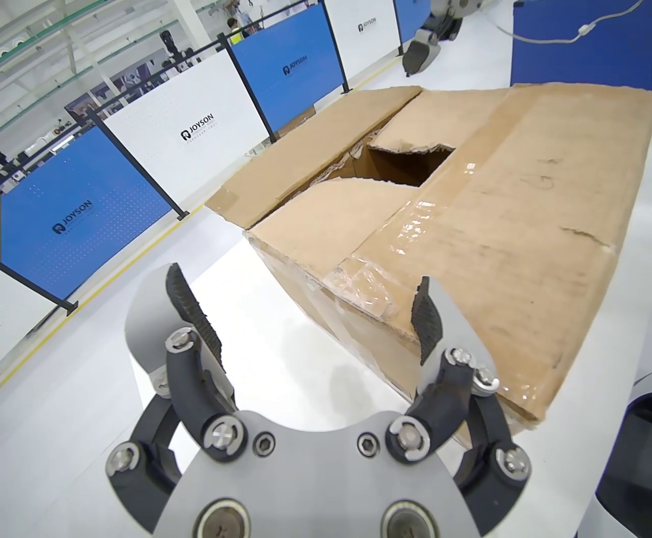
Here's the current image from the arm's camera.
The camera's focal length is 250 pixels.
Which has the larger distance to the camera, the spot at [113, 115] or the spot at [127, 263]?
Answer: Between the spot at [113, 115] and the spot at [127, 263], the object deeper in the scene is the spot at [127, 263].
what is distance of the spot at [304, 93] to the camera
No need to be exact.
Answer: The spot at [304, 93] has a depth from the camera of 3.1 m.
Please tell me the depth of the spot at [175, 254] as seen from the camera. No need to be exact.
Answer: The z-distance from the camera to the spot at [175, 254] is 2.1 m.
